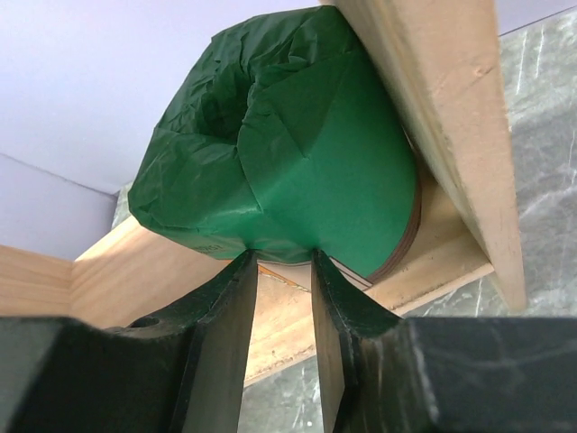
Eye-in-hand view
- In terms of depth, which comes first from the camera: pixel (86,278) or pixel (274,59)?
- Pixel (274,59)
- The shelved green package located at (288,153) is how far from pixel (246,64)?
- Around 2 in
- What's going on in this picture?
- A dark two-fingered gripper is reaching towards a crinkly green package that sits on a light wooden shelf.
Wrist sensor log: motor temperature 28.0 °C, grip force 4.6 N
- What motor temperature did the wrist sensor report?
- 28.0 °C
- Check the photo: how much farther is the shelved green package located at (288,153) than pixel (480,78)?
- Around 2 in
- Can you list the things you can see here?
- A green wrapped package, a light wooden shelf or frame, two dark gripper fingers, a pale wall and a grey speckled surface.
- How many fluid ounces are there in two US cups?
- 16 fluid ounces
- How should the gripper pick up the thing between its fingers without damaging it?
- Close the fingers gently and lift slowly, since the soft wrapping could crumple or tear.
